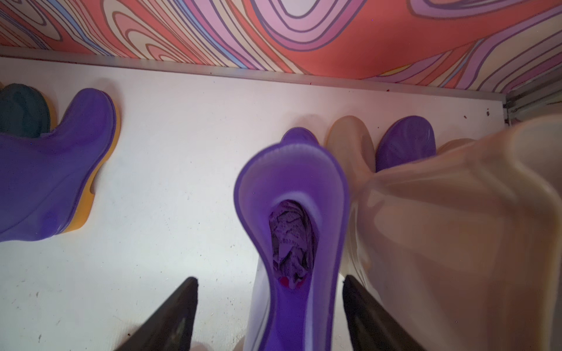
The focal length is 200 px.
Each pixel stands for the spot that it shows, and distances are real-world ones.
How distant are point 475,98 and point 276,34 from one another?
40.9 centimetres

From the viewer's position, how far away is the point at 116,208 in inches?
14.00

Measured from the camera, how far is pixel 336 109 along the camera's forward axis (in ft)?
1.243

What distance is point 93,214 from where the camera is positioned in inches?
13.97

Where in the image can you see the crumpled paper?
[291,239]

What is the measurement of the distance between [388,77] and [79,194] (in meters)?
0.608

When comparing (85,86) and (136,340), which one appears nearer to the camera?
(136,340)

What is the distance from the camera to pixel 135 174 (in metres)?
0.366

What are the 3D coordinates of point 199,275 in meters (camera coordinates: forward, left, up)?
(0.334, 0.122, -0.159)

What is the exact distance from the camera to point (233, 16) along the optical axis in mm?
319

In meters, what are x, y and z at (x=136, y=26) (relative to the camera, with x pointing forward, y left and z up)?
(0.356, 0.243, 0.251)

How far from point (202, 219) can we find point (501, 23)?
0.534 metres

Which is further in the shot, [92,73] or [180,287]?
[92,73]

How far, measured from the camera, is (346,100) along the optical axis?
381 millimetres

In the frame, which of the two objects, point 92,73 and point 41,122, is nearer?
point 41,122

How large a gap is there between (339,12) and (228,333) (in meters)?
0.498

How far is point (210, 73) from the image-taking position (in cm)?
41.0

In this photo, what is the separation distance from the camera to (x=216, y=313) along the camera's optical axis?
32.4cm
